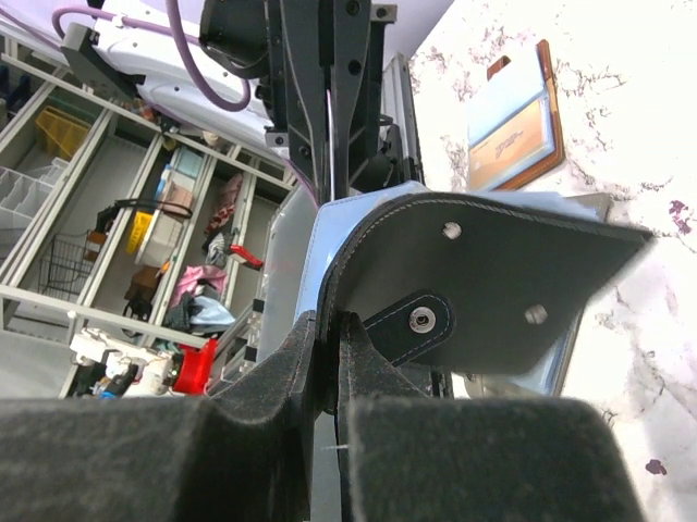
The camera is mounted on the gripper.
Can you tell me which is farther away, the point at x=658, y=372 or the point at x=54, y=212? The point at x=54, y=212.
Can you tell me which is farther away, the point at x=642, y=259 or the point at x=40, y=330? The point at x=40, y=330.
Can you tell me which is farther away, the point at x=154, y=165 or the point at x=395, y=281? The point at x=154, y=165.
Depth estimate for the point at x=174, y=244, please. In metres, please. Around 2.33 m.
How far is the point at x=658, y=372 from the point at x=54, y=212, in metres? Around 2.57 m.
